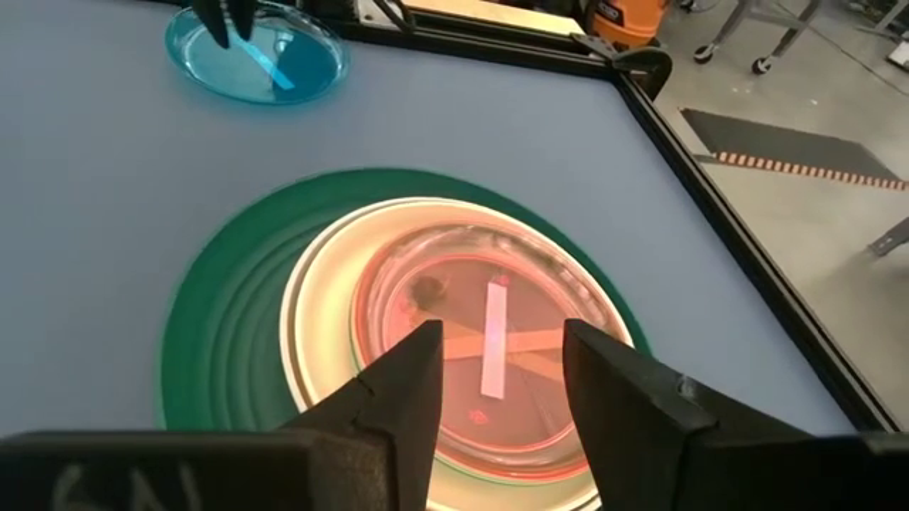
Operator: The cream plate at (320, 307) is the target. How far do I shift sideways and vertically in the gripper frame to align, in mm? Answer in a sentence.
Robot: It's 76 millimetres left and 44 millimetres down.
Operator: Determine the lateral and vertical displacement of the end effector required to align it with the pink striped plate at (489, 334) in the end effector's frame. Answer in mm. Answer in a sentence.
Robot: Move 8 millimetres right and 72 millimetres down.
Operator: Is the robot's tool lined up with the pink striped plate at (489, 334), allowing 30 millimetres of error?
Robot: No
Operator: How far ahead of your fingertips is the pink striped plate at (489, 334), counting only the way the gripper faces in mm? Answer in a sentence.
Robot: That'd be 128 millimetres.
